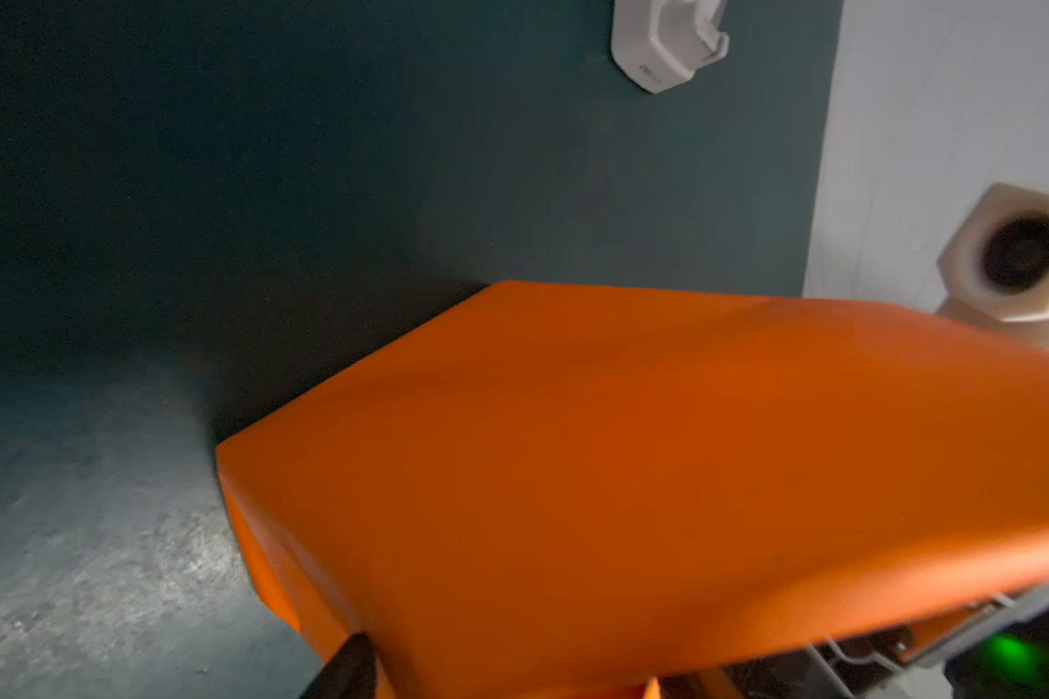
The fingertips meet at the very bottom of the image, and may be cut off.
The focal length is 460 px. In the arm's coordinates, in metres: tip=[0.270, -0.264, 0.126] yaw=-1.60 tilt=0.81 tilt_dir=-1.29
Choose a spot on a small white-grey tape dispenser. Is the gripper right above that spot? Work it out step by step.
Small white-grey tape dispenser: pixel (667, 43)
Where the gripper would land: (302, 491)
Error right in the picture ≈ 0.185 m
Error up in the picture ≈ 0.180 m
Picture right, in the arm's axes = (cos(yaw), sin(yaw)) = (cos(-1.60), sin(-1.60)) = (-0.029, -1.000)
Picture up, in the arm's axes = (-sin(yaw), cos(yaw)) = (1.000, -0.029)
Move = error right × picture right + error up × picture up = 0.185 × (-0.029, -1.000) + 0.180 × (1.000, -0.029) = (0.175, -0.190) m
Target = tip + move = (0.270, -0.264) + (0.175, -0.190) = (0.445, -0.454) m
Distance to move = √(0.175² + (-0.190)²) = 0.258 m
Lined up (within 0.02 m)? 0.258 ≥ 0.02, so no
